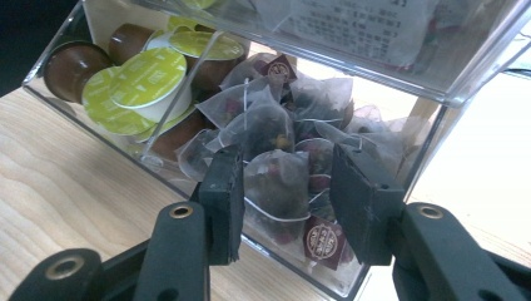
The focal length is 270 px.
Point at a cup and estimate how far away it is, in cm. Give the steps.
Pixel: (78, 59)
Edge pixels: (53, 93), (93, 44)
Span in the image = sqrt((93 - 53)^2 + (93 - 44)^2) = 63 px
Actual span: about 4.9 cm
Distance from the camera = focal length * actual span / span in the image = 270 * 4.9 / 63 = 21.0 cm
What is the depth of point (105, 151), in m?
0.259
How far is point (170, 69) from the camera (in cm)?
17.4
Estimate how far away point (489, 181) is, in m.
0.227
